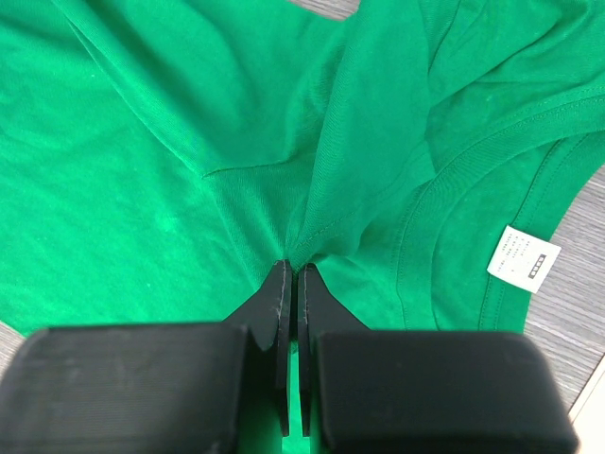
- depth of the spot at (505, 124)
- 21.6 centimetres
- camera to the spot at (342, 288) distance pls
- 24.8 centimetres
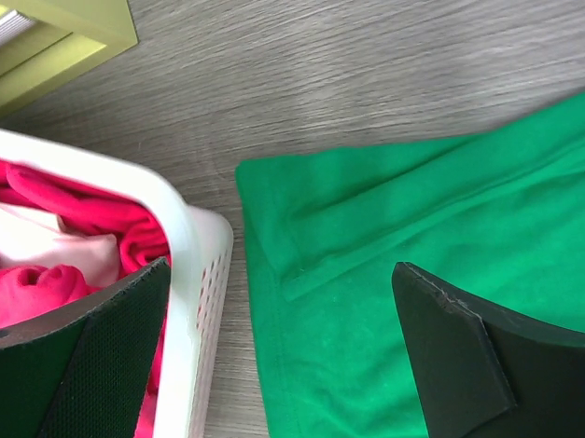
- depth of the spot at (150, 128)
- 27.1 centimetres
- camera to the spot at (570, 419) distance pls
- 6.1 centimetres
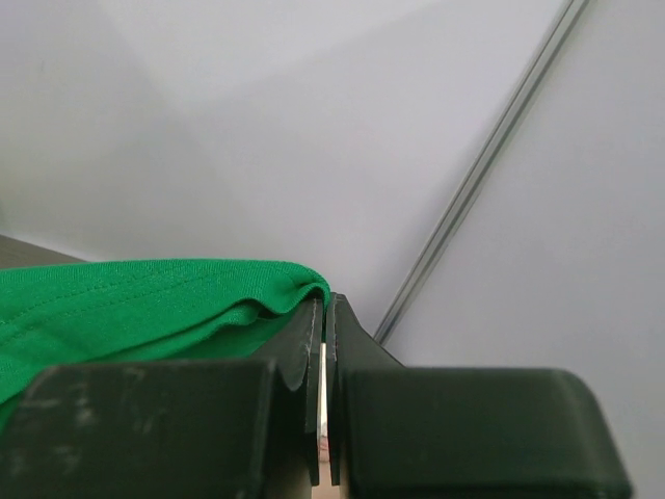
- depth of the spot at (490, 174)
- 75.8 centimetres
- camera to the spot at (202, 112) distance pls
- 74.7 centimetres
